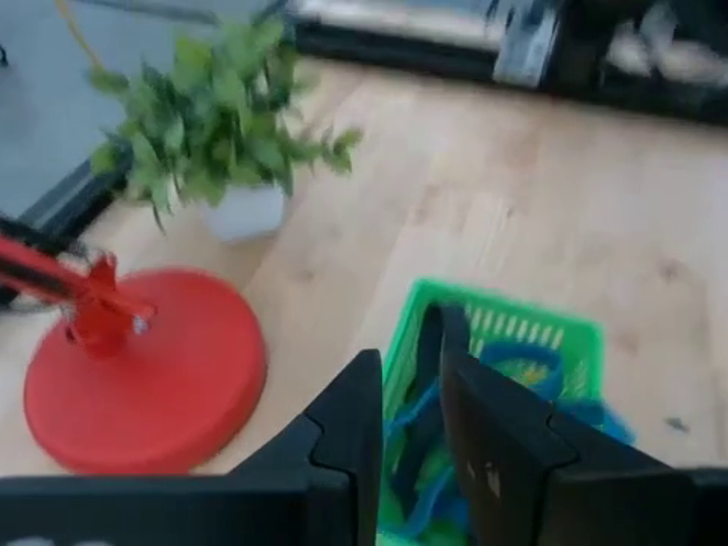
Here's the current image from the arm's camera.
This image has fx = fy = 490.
the spot at (486,188) depth (metres) = 0.444
farther of the spot at (178,498) and the spot at (669,311) = spot at (669,311)
the spot at (346,120) depth (from camera) (metres) = 0.516
nearest pick (the spot at (666,237), the spot at (67,126)) = spot at (666,237)
depth at the spot at (122,28) (metres) = 2.607
